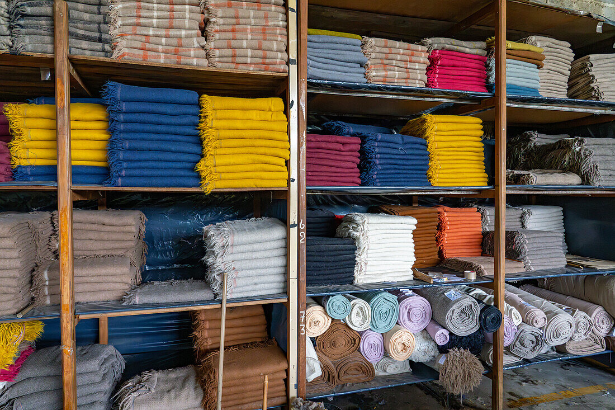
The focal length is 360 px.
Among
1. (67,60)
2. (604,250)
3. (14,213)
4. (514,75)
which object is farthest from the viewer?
(604,250)

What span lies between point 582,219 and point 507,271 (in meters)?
1.23

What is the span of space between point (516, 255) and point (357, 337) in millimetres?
1345

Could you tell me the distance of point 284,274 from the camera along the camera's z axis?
205cm

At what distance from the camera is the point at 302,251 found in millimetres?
1999

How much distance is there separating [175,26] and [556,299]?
136 inches

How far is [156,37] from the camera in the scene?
175cm

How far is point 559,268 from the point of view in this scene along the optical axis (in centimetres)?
274

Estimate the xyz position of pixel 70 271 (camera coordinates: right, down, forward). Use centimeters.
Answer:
(-110, 31, 168)

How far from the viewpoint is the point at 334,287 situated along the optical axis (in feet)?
7.12

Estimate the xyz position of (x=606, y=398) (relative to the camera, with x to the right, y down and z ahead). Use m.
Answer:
(2.12, 1.37, 2.57)

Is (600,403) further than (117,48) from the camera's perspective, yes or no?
Yes

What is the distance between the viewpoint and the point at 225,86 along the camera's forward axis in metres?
2.14

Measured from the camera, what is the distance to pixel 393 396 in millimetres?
2594

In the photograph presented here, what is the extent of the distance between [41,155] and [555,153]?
3.46 meters

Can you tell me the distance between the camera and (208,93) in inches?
88.5

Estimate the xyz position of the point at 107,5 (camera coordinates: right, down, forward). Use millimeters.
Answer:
(-945, -941, 1711)

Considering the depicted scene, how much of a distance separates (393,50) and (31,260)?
91.2 inches

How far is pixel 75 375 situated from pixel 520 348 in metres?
2.72

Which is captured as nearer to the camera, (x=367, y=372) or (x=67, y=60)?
(x=67, y=60)

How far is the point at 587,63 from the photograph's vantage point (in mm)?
2680

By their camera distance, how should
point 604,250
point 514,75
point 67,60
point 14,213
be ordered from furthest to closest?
1. point 604,250
2. point 514,75
3. point 14,213
4. point 67,60
